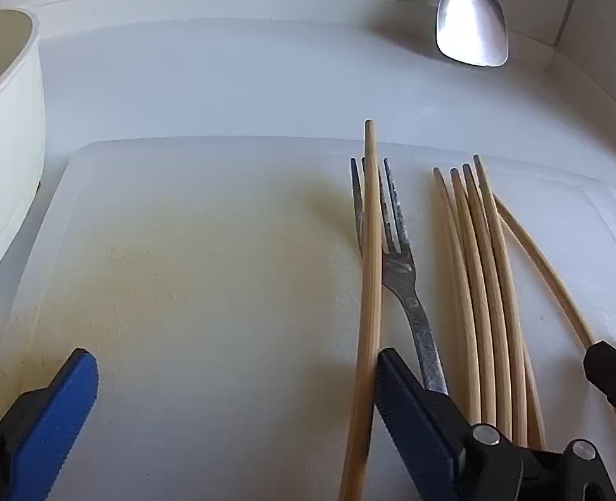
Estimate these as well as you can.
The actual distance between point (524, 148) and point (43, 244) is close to 327 mm.
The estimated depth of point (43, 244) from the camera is 137 mm.
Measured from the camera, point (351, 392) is 122 mm away.
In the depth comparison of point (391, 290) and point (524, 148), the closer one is point (391, 290).
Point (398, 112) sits 260 mm from the camera.
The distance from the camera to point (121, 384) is 109 mm.
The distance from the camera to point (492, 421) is 111 mm.
